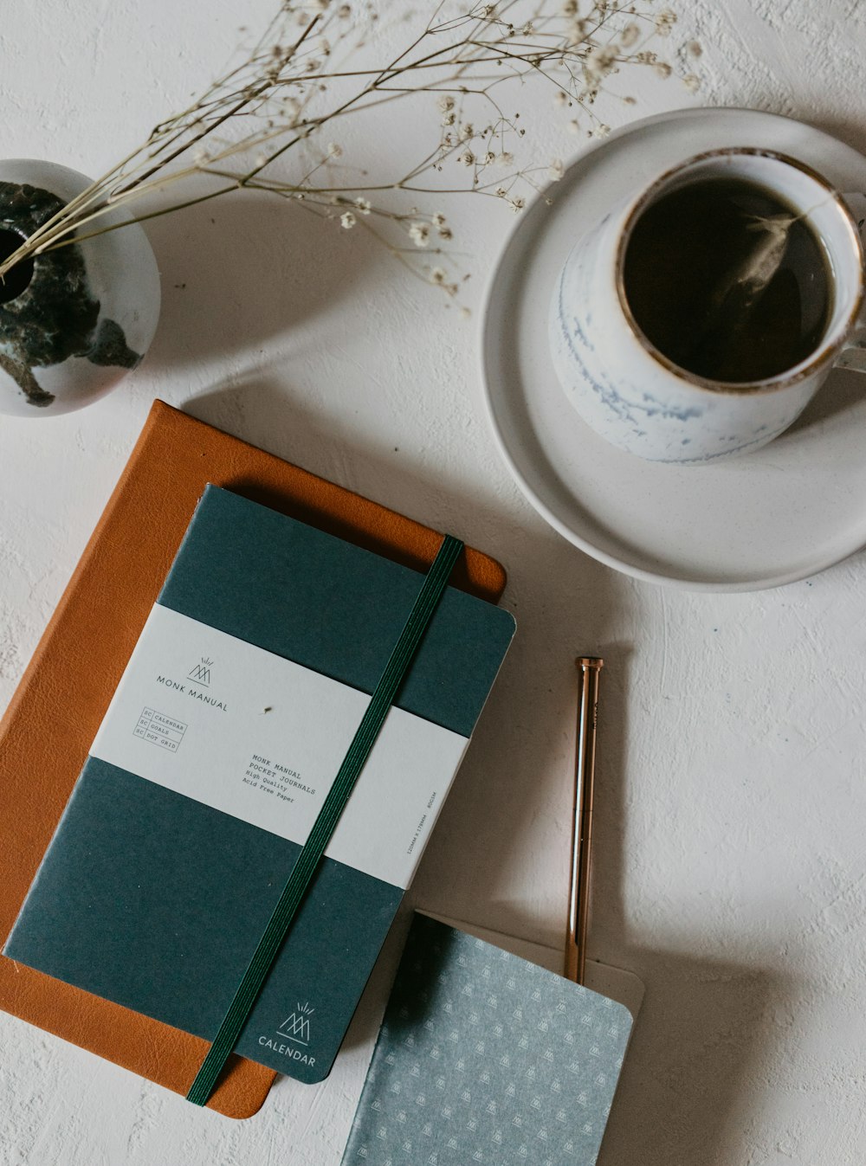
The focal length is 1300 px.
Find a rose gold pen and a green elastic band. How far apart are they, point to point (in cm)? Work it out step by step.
Rose gold pen: pixel (581, 817), depth ≈ 40.0 cm
Green elastic band: pixel (327, 823), depth ≈ 37.9 cm
Offset across the image ≈ 7.7 cm
Depth offset = 40.0 - 37.9 = 2.1 cm
Straight-line distance = sqrt(offset across the image^2 + depth offset^2) = sqrt(7.7^2 + 2.1^2) = 8.0 cm
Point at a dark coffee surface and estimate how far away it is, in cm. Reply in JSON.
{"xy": [728, 280], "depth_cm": 32.9}
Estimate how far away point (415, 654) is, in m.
0.381
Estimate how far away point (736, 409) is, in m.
0.313
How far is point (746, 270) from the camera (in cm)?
33.0
